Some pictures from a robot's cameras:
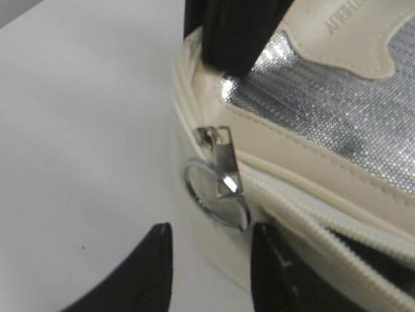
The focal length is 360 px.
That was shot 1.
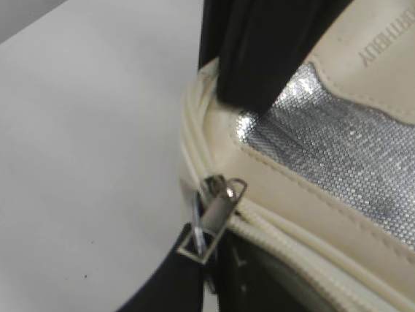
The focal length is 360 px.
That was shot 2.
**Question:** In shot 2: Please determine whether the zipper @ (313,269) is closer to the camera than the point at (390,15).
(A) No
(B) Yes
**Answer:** B

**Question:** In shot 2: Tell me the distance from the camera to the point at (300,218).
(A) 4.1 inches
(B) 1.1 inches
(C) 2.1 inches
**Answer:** A

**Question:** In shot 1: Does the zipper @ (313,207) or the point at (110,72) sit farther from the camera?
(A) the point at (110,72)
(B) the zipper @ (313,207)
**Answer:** A

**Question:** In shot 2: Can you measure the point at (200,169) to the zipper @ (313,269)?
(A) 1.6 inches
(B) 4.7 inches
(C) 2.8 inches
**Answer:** A

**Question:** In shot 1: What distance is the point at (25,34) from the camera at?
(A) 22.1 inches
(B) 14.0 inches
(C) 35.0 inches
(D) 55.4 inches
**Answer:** B

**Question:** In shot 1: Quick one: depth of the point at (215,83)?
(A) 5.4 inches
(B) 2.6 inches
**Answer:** A

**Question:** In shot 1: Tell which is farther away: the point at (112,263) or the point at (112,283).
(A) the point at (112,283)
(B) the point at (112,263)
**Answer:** B

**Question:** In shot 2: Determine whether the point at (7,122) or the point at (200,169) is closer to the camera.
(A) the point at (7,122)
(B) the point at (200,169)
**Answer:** B

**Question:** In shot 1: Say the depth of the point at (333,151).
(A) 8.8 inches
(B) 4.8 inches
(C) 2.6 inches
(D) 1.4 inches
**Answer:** B

